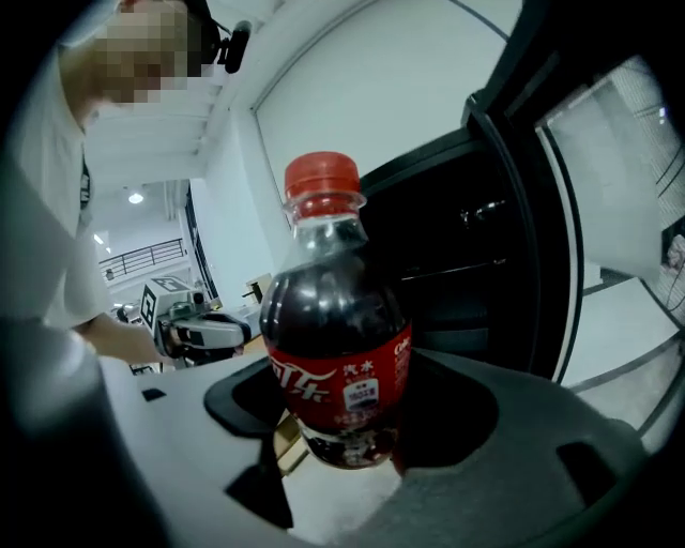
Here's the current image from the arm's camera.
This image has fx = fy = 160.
Work out how far the drink near (337, 343) is from the spot at (261, 278).

1.332 m

Is the spot at (276, 187) or is the spot at (223, 290) the farther one from the camera?

The spot at (223, 290)

Taking depth into account, what's the distance between the spot at (284, 245) and the spot at (359, 131)?

0.885 m

Check whether the distance from the camera to the drink near (337, 343) is below 0.03 m. Answer yes or no.

No

What's the depth to the spot at (261, 278)?

1.210 m

For my depth test, please say which of the spot at (359, 131) and the spot at (237, 146) is the farther object.

The spot at (237, 146)

